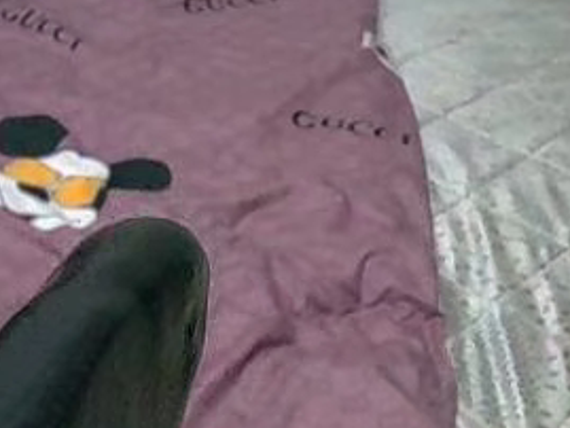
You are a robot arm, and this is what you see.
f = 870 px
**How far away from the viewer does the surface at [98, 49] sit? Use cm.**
79.3 centimetres.

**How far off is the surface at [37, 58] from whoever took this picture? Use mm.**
777 millimetres.

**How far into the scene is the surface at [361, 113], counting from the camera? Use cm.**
72.5 centimetres.

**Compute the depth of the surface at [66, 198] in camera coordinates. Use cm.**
62.6 centimetres.

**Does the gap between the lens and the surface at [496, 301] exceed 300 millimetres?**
Yes.

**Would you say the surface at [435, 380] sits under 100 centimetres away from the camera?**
Yes.

